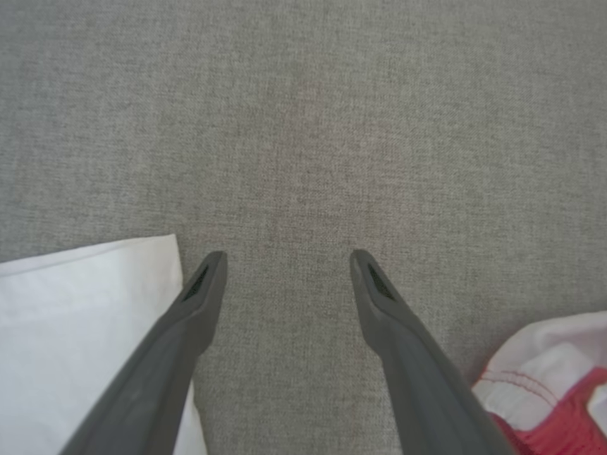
Operator: What is the direct line distance between the white sleeve near column 19, row 328 and pixel column 308, row 390? [mm] Reply in plain English.
Robot: Somewhere around 105 millimeters.
Operator: What distance separates pixel column 310, row 393 from pixel column 590, row 356? [mm] Reply in plain English.
Robot: It's about 101 millimeters.
Operator: Compare the depth of pixel column 205, row 291 and pixel column 31, row 409; which is closer to the camera? Reply in plain English.
Robot: Pixel column 205, row 291 is in front.
Operator: The white sleeve near column 19, row 328 is how far from the camera? [mm] Reply in plain English.
Robot: Somewhere near 105 millimeters.
Operator: Tell me how far into the scene pixel column 308, row 390 sits, measured from the camera. [mm] Reply in plain English.
Robot: Roughly 113 millimeters.
Operator: distance from camera to pixel column 162, row 181? [mm] Reply in plain English.
Robot: About 114 millimeters.
